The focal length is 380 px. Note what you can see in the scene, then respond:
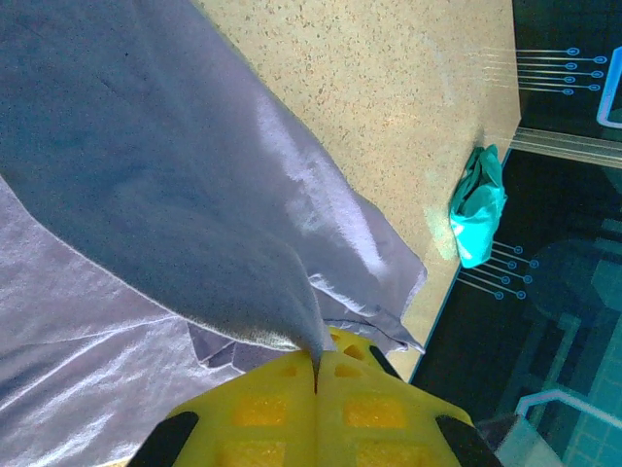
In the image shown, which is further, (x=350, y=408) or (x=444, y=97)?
(x=444, y=97)

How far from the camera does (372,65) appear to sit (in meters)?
0.339

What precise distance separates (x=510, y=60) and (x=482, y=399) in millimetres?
659

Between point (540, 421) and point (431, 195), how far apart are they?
528 mm

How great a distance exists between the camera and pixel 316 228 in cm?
33.3

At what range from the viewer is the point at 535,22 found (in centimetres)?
58.1

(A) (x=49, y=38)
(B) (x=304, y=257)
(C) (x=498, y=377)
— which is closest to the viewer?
(A) (x=49, y=38)

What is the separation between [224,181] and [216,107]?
45 mm

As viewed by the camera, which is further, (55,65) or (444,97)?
(444,97)

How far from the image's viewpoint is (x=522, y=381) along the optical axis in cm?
76.0

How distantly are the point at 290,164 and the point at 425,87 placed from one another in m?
0.240

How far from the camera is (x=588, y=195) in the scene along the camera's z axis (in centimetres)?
79.8

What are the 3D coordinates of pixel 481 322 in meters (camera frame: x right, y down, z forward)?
(0.376, 0.197, 0.829)

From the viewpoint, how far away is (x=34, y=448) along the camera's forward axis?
20.4 cm

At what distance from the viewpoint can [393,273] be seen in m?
0.486

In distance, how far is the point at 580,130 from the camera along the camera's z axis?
2.579 feet

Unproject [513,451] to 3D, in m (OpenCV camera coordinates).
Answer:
(0.078, 0.085, 0.145)

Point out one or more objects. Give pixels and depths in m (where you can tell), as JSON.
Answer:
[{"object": "flat cloth", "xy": [147, 146], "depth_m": 0.189}, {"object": "fabric", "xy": [282, 302]}]
